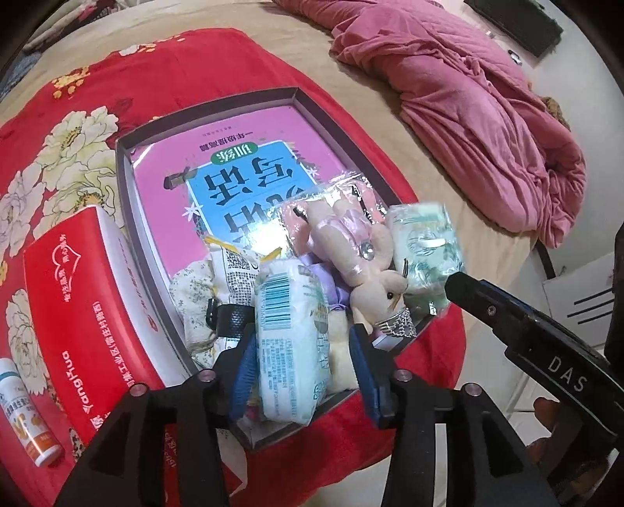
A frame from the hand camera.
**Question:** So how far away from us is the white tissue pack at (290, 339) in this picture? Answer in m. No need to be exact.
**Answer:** 0.10 meters

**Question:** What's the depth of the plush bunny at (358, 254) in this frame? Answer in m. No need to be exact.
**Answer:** 0.16 meters

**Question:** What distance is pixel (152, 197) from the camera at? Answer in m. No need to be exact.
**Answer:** 0.18 meters

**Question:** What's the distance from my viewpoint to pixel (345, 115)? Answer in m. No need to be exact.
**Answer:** 0.28 meters

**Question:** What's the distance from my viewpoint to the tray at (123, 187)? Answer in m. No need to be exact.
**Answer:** 0.16 meters

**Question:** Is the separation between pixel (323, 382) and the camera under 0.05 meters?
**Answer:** no

